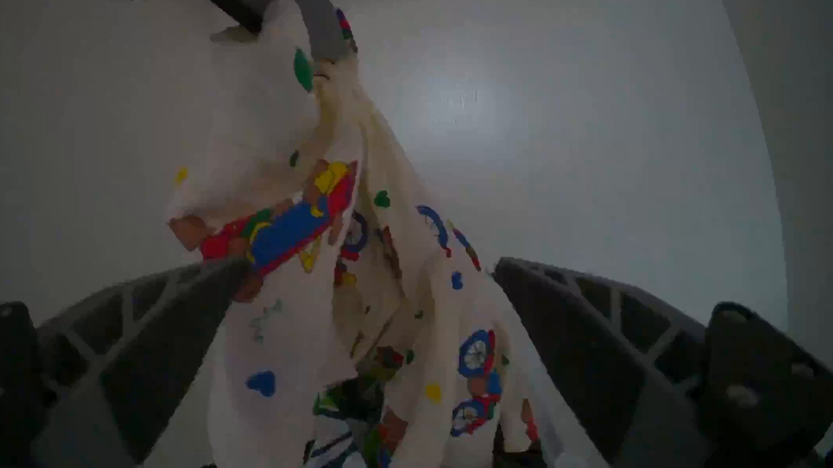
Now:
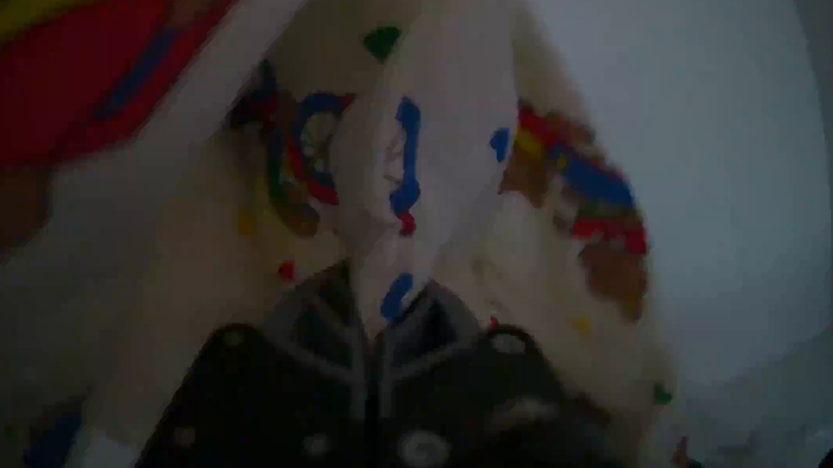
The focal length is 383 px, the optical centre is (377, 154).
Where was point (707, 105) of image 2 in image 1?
[649, 186]
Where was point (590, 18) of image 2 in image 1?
[541, 113]
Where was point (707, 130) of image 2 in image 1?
[648, 209]
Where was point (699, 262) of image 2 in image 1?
hidden
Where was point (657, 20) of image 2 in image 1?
[602, 113]
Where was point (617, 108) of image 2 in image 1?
[563, 190]
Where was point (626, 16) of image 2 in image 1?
[573, 111]
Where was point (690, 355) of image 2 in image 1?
hidden
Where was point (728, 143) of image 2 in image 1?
[670, 220]
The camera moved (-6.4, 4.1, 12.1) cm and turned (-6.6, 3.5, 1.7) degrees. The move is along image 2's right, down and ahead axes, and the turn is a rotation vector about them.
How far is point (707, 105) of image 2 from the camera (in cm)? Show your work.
Same point in image 1: (649, 186)
Lens distortion: too large to triangulate
Depth by eye ≈ 47.4 cm
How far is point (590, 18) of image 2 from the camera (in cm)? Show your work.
Same point in image 1: (541, 113)
Lens distortion: too large to triangulate
Depth by eye ≈ 49.7 cm
